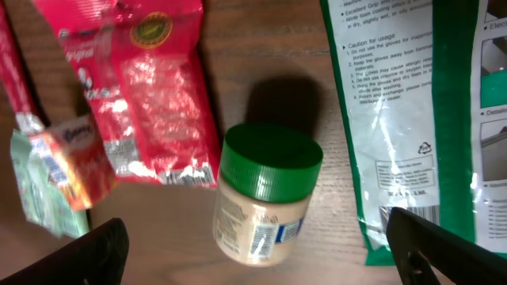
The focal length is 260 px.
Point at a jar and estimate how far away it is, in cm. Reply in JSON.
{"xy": [272, 157], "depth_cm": 15.1}
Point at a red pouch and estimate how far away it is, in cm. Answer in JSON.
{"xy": [129, 39], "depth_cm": 16.9}
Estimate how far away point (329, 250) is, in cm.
23.4
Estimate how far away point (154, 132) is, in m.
0.19
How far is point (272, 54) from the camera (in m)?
0.18
